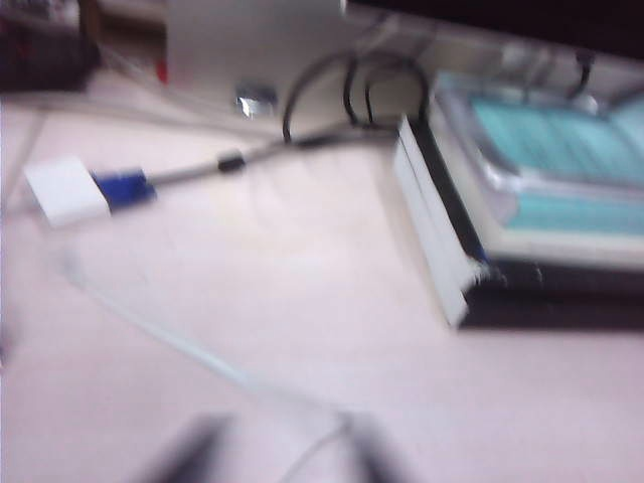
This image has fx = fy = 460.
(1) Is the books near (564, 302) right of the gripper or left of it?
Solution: Going by the photo, right.
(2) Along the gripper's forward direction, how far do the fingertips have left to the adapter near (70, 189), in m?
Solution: I'd say 0.245 m.
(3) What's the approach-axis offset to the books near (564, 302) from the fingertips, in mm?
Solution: I'd say 223 mm.
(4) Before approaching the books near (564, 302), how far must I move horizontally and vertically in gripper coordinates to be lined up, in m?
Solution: The in-plane displacement from the gripper axis to the books near (564, 302) amounts to 0.186 m to the right and 0.132 m down.
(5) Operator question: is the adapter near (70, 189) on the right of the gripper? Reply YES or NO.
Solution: NO
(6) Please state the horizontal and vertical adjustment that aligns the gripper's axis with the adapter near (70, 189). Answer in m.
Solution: Go 0.182 m to the left and 0.049 m down.
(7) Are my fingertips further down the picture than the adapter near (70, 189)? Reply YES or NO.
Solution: YES.
